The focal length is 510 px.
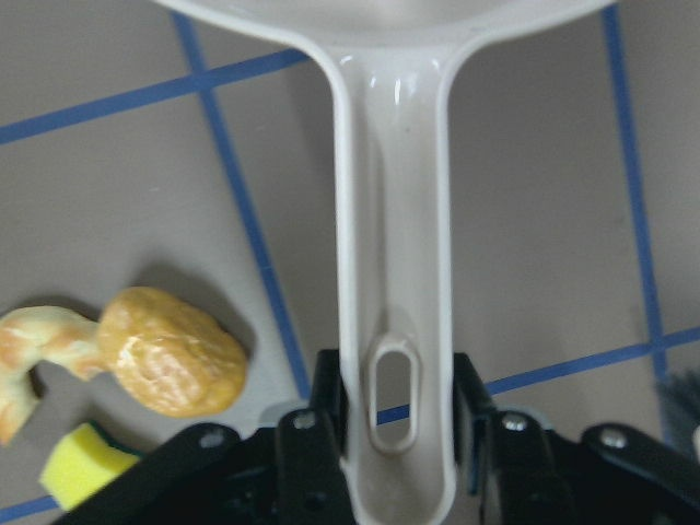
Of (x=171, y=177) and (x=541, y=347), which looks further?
(x=541, y=347)

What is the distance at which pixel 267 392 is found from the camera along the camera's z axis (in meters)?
0.327

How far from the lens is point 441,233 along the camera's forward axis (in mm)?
149

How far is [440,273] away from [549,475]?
0.069 metres

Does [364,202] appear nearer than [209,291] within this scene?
Yes

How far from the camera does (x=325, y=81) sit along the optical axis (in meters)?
0.302

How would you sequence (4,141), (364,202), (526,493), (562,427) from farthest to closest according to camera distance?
(562,427) > (4,141) > (364,202) > (526,493)

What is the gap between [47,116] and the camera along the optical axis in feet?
0.972

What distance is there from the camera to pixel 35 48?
291 mm

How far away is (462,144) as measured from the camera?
12.24 inches

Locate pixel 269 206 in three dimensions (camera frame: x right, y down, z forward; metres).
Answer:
(-0.052, -0.034, 0.310)

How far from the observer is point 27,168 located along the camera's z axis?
0.299 m

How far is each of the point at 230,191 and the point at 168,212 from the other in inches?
1.55

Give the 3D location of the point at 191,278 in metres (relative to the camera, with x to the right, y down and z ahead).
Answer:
(-0.101, 0.010, 0.314)

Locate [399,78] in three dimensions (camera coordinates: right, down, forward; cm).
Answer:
(1.4, -5.6, 15.5)

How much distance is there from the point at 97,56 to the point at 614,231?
333mm

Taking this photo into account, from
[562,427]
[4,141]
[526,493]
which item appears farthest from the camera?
[562,427]

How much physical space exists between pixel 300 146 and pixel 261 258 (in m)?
0.073

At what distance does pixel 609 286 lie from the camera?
329 millimetres

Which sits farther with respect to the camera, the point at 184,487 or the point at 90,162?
the point at 90,162

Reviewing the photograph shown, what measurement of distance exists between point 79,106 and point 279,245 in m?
0.142

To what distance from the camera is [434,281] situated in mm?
150

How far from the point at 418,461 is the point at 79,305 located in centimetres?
24.9
